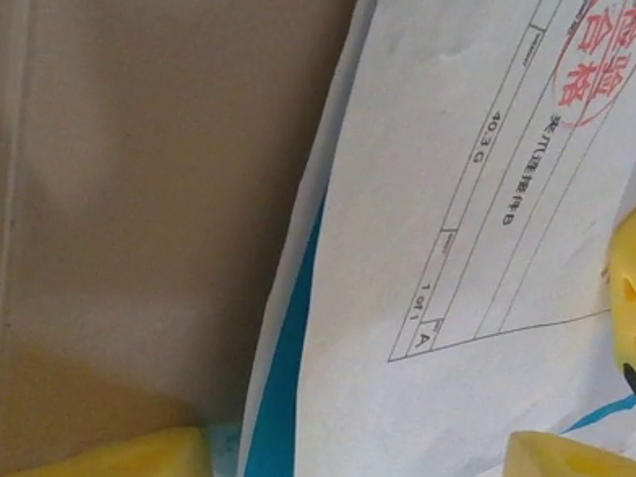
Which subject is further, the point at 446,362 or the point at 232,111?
the point at 446,362

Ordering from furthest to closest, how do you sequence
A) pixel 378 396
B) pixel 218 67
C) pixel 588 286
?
pixel 588 286 → pixel 378 396 → pixel 218 67

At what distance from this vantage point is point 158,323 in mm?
77

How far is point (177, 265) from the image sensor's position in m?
0.073

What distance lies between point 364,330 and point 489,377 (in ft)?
0.176

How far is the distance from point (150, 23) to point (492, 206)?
65 mm

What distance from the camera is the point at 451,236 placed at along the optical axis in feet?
0.330

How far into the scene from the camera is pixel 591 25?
0.305 feet

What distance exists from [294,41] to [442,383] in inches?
3.24

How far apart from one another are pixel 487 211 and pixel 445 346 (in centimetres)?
3.0

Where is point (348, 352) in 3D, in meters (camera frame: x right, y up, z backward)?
(0.005, -0.018, -0.100)

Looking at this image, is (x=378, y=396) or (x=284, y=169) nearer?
(x=284, y=169)

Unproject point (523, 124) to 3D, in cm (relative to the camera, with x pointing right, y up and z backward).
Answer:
(3.1, 1.7, -9.6)

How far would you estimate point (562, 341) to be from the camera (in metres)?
0.154

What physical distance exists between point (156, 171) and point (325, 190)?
0.022m

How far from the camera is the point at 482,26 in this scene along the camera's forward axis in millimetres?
80

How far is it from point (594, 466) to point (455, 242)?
40 millimetres

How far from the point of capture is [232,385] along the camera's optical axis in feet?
0.303

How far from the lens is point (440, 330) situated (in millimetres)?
115

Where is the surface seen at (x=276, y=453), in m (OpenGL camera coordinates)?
(-0.007, -0.035, -0.103)

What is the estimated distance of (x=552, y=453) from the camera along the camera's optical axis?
0.078m

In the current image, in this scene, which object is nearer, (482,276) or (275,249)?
(275,249)

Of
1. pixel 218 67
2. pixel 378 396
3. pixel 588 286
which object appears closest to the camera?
pixel 218 67
